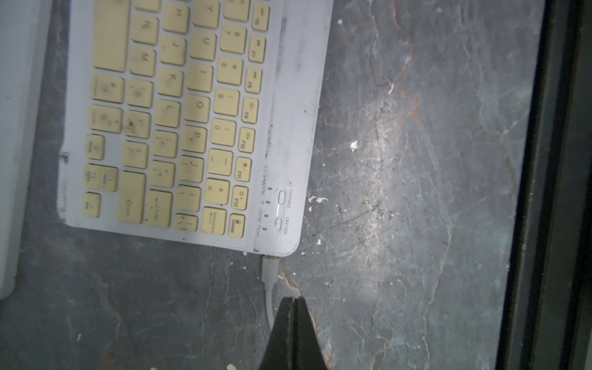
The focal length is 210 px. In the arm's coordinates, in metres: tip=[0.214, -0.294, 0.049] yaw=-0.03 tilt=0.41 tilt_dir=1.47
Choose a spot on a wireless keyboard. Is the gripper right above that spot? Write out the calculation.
Wireless keyboard: pixel (196, 79)
Spot straight below the gripper: (292, 264)
Gap right in the image ≈ -0.056 m
Gap up in the image ≈ 0.108 m
Image right, in the arm's axes = (cos(yaw), sin(yaw)) = (cos(-0.03), sin(-0.03)) = (1.000, -0.030)
Image up, in the arm's axes = (-sin(yaw), cos(yaw)) = (0.030, 1.000)
Move = gap right · image right + gap up · image up = -0.056 · (1.000, -0.030) + 0.108 · (0.030, 1.000) = (-0.053, 0.110) m
Goal = tip + move = (0.214, -0.294) + (-0.053, 0.110) = (0.161, -0.184) m
Distance to move = √((-0.053)² + 0.110²) = 0.122 m
Lined up (within 0.02 m)? 0.122 ≥ 0.02, so no
